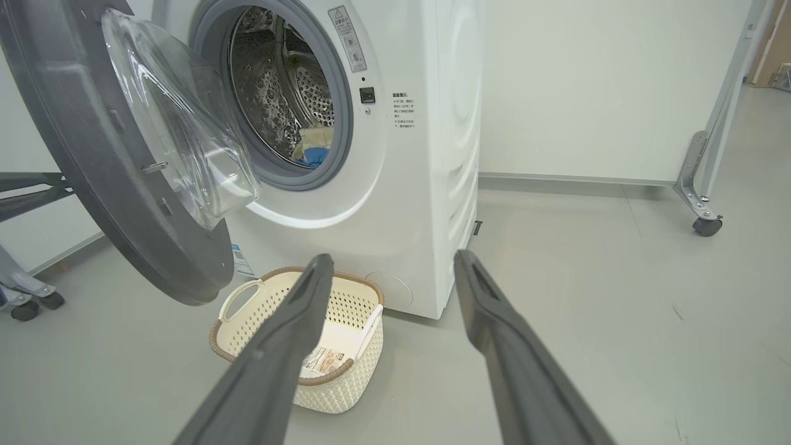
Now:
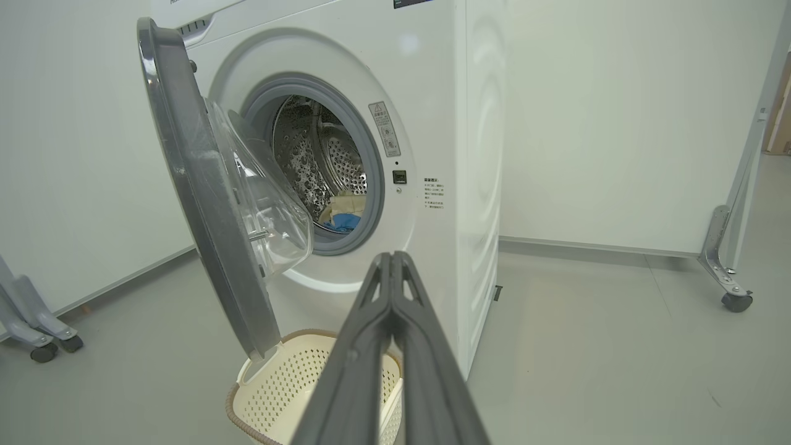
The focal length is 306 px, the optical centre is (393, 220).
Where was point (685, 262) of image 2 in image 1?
[660, 192]
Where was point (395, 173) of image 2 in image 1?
[363, 91]
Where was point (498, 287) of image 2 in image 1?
[478, 222]
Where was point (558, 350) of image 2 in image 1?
[534, 276]
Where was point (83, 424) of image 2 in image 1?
[73, 373]
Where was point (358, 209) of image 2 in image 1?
[330, 142]
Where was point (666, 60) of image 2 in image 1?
out of view
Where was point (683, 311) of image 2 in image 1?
[655, 237]
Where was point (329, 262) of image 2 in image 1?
[299, 197]
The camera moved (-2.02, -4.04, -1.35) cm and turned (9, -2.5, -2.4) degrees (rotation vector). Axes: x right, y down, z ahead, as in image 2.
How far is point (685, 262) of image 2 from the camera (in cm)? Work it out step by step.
Same point in image 1: (660, 192)
Lens distortion: too large to triangulate
Depth ≈ 95.2 cm
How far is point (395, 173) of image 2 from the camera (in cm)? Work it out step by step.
Same point in image 1: (363, 91)
Lens distortion: small
Without the rotation = (363, 91) rotated by (-9, 2.5, 2.4) degrees = (382, 144)
Parallax in y = 144 − 173 = -29 px
Pixels from centre = 144 − 220 = -76 px
Depth = (focal length × move down − pixels from centre × move ahead) ÷ parallax = (306 × (-4.04) − (-76) × (-1.35)) ÷ (-29) = (-1236.24 − 102.6) ÷ (-29) = -1338.84 ÷ (-29) = 46.2 cm
